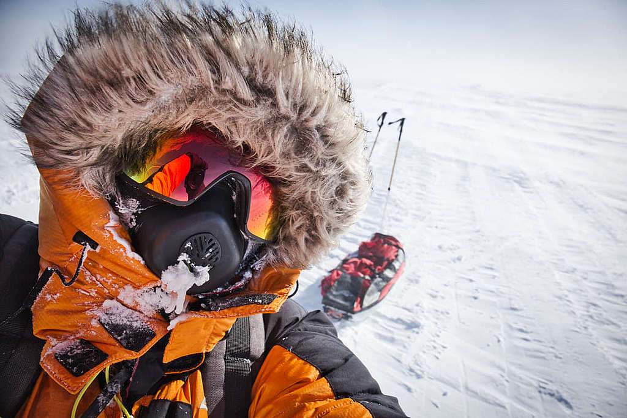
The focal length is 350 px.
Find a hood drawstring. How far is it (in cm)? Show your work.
Location: (83, 253)
Opposite edges: (61, 282), (88, 237)
Size in the image = sqrt((88 - 61)**2 + (282 - 237)**2) = 52 px
Actual size ~ 5.8 cm
Depth = focal length * actual size / size in the image = 350 * 5.8 / 52 = 39.0 cm
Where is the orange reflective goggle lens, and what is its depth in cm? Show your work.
Location: (201, 174)
Opposite edges: (152, 157), (271, 204)
Size in the image = sqrt((271 - 152)**2 + (204 - 157)**2) = 128 px
Actual size ~ 16.3 cm
Depth = focal length * actual size / size in the image = 350 * 16.3 / 128 = 44.6 cm
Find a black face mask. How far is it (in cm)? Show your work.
Location: (193, 231)
Opposite edges: (114, 207), (261, 244)
Size in the image = sqrt((261 - 114)**2 + (244 - 207)**2) = 152 px
Actual size ~ 18.8 cm
Depth = focal length * actual size / size in the image = 350 * 18.8 / 152 = 43.3 cm
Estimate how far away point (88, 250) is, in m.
0.390
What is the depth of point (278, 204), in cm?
49.3
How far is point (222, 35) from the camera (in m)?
0.365
